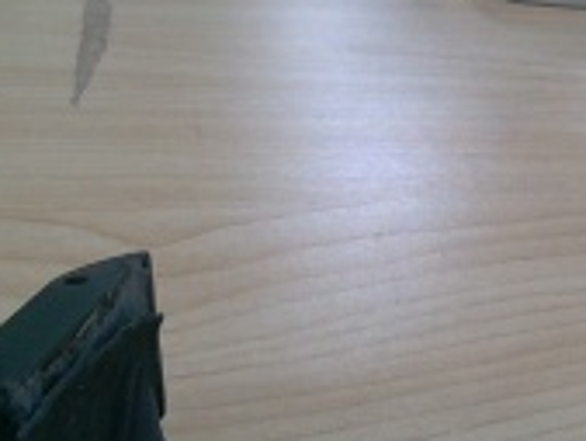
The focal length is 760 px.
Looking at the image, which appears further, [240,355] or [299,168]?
[299,168]

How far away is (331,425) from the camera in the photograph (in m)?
0.16

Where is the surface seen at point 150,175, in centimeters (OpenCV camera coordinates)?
(-4.1, -1.3, 23.2)

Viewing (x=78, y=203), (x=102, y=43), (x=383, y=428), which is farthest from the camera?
(x=102, y=43)

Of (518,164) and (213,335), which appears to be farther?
(518,164)

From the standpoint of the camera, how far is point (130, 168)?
234 millimetres

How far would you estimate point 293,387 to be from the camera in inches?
6.74

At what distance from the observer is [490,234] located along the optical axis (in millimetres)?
222

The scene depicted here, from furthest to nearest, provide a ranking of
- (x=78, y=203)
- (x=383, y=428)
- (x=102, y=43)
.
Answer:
(x=102, y=43), (x=78, y=203), (x=383, y=428)

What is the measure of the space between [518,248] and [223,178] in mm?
91

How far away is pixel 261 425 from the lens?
16.3 cm

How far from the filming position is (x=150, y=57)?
291 millimetres

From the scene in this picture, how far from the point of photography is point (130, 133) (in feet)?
0.82

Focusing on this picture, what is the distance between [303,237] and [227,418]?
6.5 centimetres

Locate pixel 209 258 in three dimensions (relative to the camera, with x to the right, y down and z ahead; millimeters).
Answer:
(-22, 10, 205)

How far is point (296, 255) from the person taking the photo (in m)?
0.21

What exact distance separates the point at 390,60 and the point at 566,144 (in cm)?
8.1

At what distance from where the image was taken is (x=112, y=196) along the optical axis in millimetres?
222

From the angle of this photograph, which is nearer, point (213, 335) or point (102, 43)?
point (213, 335)

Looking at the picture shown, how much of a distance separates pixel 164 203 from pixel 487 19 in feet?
0.67

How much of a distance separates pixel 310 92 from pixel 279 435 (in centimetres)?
15.3

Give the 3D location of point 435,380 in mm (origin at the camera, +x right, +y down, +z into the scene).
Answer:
(34, 38, 175)

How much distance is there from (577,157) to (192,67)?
143 mm
